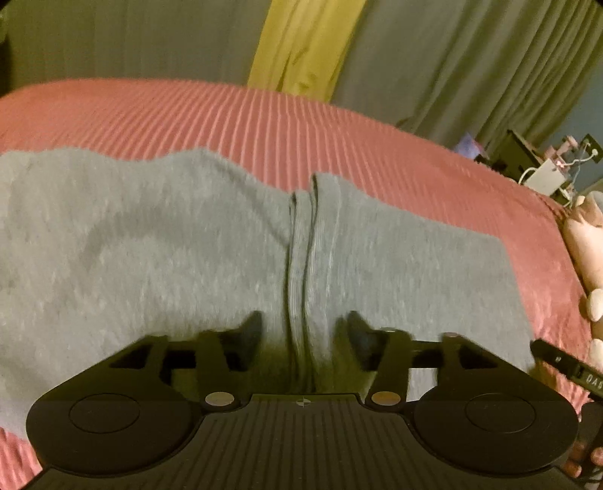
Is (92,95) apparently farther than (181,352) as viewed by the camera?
Yes

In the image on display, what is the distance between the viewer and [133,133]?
0.238 meters

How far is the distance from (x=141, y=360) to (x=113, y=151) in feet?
0.765

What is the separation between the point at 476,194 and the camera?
0.408m

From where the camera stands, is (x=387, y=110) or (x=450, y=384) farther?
(x=387, y=110)

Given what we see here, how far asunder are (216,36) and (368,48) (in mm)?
534

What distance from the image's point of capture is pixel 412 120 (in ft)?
3.534

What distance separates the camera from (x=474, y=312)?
0.207 metres

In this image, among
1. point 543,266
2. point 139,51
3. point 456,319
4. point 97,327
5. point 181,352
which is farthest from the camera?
point 139,51

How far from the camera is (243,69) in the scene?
83.6 centimetres

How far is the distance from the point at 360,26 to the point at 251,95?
73.9 cm

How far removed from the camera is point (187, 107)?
0.944 ft

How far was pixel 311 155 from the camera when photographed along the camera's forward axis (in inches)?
11.93

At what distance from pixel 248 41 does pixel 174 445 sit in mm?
1045

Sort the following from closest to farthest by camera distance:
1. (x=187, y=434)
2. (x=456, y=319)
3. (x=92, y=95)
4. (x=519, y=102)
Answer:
(x=187, y=434) < (x=456, y=319) < (x=92, y=95) < (x=519, y=102)

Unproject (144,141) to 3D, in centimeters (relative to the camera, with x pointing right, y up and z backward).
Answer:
(-16.2, 10.9, -23.5)

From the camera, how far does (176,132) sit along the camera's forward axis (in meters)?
0.257

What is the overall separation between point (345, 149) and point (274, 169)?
0.113 meters

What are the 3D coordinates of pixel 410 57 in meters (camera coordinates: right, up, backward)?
(0.396, 0.734, -0.840)

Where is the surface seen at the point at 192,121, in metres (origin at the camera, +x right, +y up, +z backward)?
(-0.127, 0.145, -0.275)

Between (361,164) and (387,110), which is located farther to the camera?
(387,110)

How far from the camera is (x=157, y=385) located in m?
0.061

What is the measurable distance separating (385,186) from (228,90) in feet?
0.826
